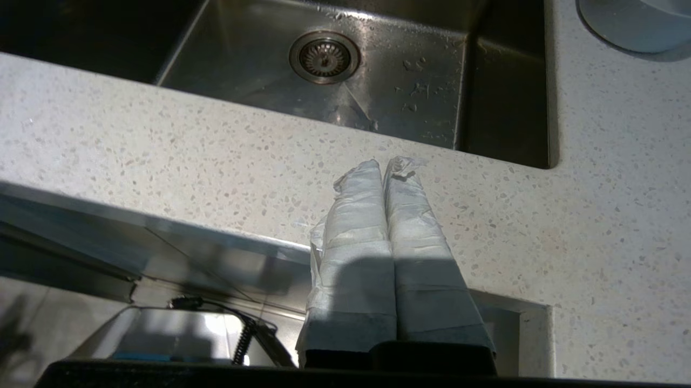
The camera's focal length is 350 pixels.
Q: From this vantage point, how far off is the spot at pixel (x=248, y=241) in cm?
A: 24.1
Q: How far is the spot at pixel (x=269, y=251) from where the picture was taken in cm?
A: 25.4
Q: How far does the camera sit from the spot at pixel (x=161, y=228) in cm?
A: 26.0
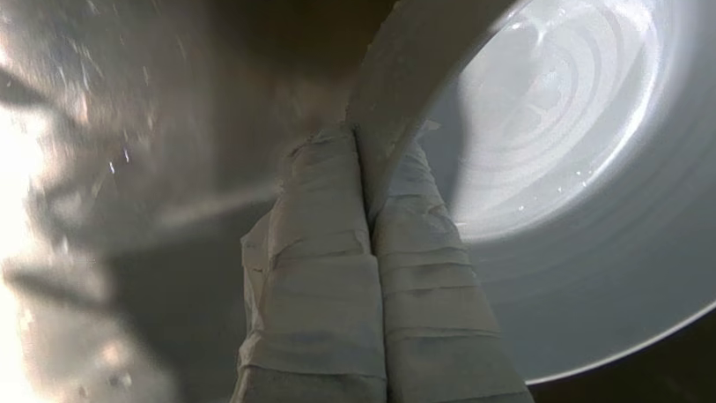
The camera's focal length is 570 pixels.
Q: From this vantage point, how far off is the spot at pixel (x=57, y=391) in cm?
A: 21.8
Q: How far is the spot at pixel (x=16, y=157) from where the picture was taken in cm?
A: 15.3
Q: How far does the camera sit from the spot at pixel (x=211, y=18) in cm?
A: 16.3
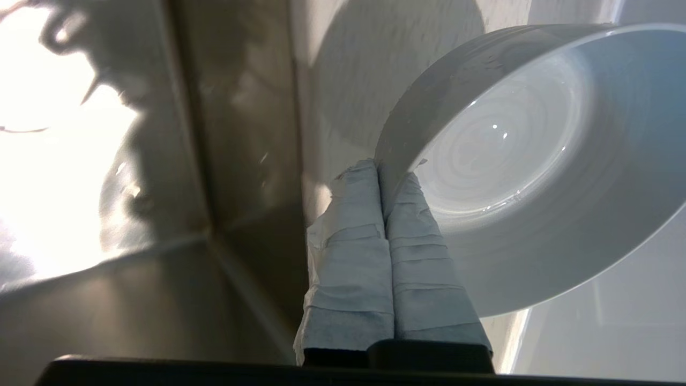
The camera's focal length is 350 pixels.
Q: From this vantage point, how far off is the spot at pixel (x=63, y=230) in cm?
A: 31.2
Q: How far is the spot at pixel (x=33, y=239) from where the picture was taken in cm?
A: 30.4
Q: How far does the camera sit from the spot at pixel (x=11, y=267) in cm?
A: 29.9
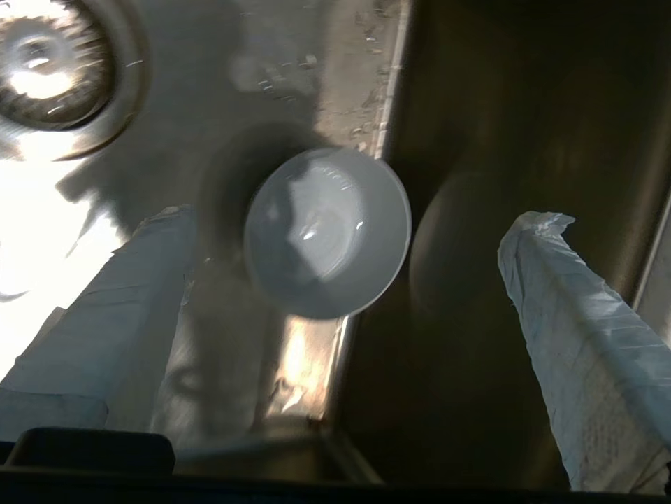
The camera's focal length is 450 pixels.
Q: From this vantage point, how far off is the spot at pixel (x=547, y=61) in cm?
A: 25.7
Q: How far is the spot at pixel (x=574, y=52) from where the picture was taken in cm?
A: 24.4
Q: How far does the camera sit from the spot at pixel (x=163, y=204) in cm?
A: 30.5
